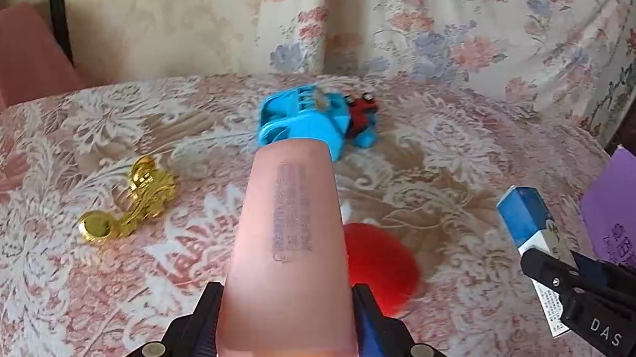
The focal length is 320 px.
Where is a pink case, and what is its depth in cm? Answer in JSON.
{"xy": [287, 316], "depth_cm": 9.8}
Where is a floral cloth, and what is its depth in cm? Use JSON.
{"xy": [424, 183], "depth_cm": 29.1}
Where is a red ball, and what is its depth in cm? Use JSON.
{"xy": [381, 262], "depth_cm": 17.1}
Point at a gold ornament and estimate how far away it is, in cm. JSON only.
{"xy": [152, 185], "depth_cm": 23.0}
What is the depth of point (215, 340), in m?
0.096
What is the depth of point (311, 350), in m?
0.091
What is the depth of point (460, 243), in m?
0.247
